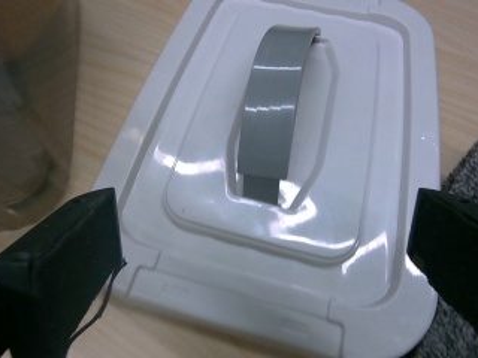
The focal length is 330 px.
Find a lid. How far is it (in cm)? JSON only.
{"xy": [265, 184], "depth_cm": 15.5}
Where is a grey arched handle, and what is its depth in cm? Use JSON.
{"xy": [274, 85], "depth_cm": 14.8}
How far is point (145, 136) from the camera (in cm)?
17.7
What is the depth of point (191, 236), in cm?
15.7
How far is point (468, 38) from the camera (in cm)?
23.5
